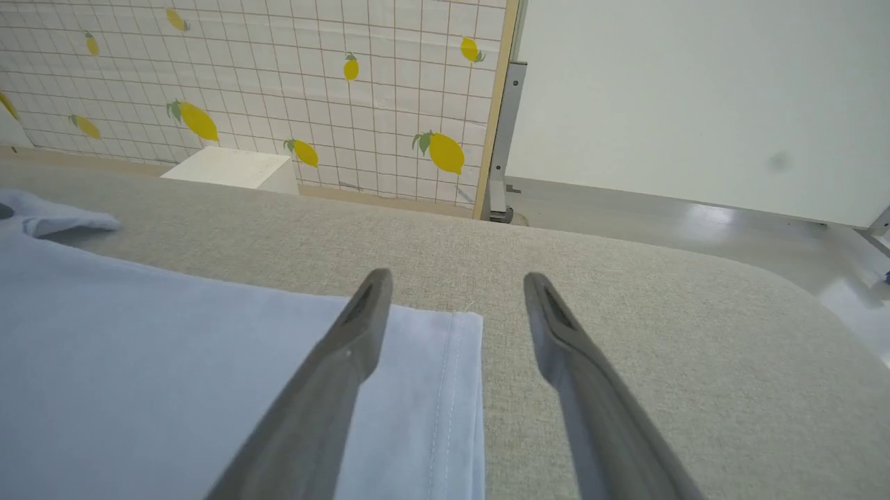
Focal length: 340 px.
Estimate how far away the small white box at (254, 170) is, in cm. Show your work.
Physical size ≈ 24.7 cm
Edges: (183, 161), (294, 175)
Apparent size = √((294 − 183)² + (175 − 161)²) = 112 px
Depth = focal length × physical size ÷ apparent size = 340 × 24.7 ÷ 112 = 75.0 cm
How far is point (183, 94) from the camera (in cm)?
76.2
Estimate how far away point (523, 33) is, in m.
0.767
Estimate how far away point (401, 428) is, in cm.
15.8
